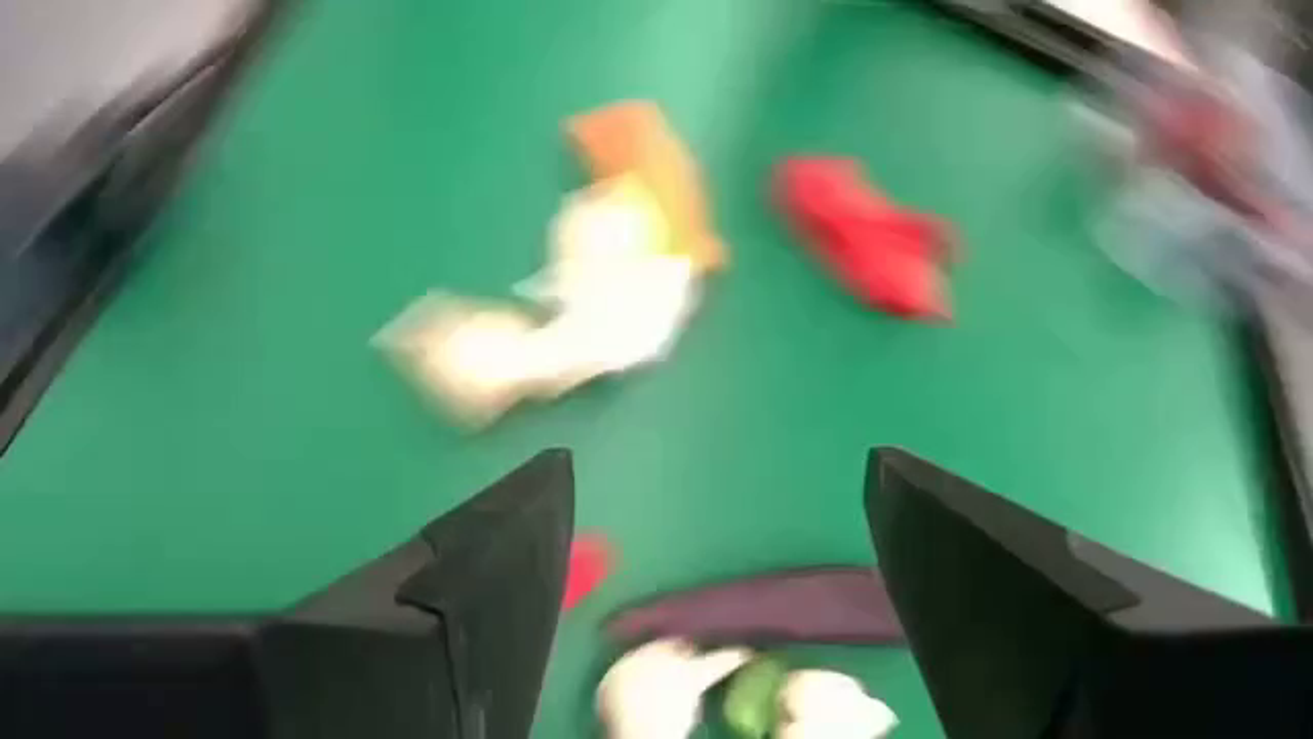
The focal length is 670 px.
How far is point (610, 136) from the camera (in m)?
0.379
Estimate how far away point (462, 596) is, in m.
0.061
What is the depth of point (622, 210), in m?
0.346
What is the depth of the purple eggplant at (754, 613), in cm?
28.6
